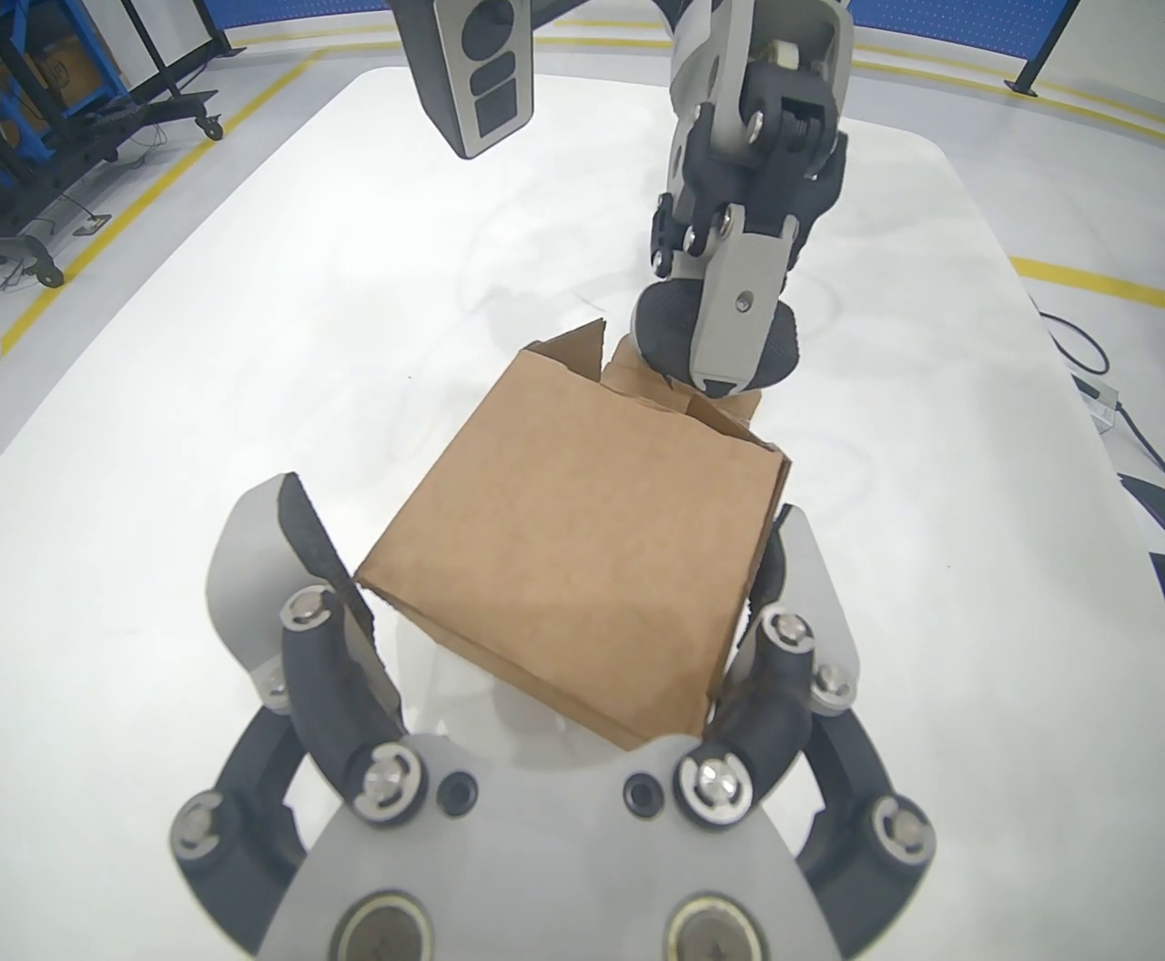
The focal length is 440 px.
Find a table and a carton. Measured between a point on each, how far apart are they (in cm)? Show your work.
Table: at (184, 318), depth ≈ 25.4 cm
Carton: at (583, 547), depth ≈ 10.2 cm
Difference across the image ≈ 26.3 cm
Depth difference = 25.4 - 10.2 = 15.2 cm
Total distance = sqrt(difference across the image^2 + depth difference^2) = sqrt(26.3^2 + 15.2^2) = 30.4 cm
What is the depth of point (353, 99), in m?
0.40
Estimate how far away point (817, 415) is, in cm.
22.5
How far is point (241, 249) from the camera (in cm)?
28.6
